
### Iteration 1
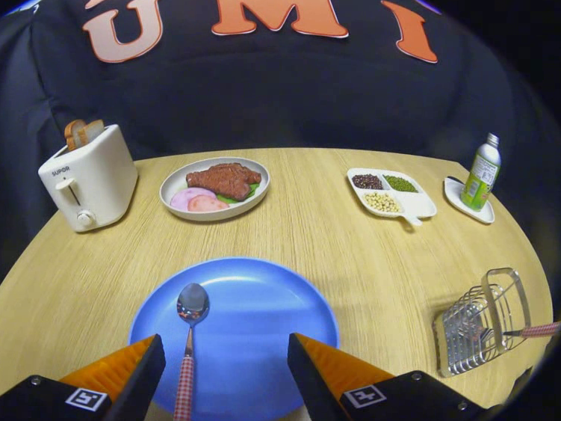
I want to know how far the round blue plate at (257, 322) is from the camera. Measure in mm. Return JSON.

{"estimate_mm": 229}

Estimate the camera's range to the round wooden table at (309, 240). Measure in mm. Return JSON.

{"estimate_mm": 349}

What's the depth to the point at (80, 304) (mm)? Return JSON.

{"estimate_mm": 227}


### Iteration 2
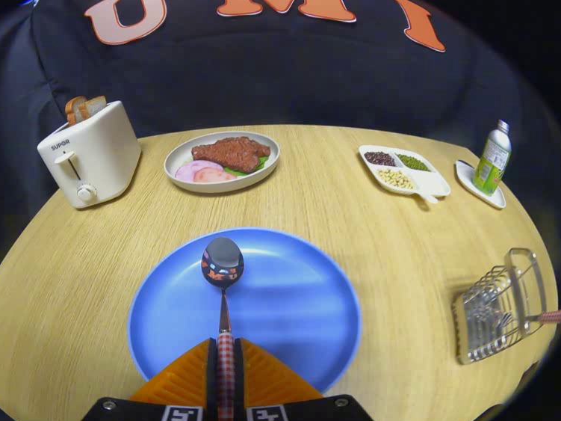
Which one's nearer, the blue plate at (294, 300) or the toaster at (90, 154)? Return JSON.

{"estimate": "blue plate"}

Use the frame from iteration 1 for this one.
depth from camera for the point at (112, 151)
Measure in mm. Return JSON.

{"estimate_mm": 374}

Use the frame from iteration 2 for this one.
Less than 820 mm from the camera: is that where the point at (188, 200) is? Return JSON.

{"estimate": true}

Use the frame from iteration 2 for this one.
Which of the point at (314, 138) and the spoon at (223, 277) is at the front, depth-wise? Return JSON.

{"estimate": "spoon at (223, 277)"}

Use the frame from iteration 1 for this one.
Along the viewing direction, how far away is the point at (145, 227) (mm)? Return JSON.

{"estimate_mm": 374}

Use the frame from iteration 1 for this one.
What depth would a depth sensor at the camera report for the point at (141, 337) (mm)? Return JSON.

{"estimate_mm": 187}

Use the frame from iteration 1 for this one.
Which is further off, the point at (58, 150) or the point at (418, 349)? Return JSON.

{"estimate": "point at (58, 150)"}

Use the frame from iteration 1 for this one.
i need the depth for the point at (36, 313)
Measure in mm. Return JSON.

{"estimate_mm": 192}

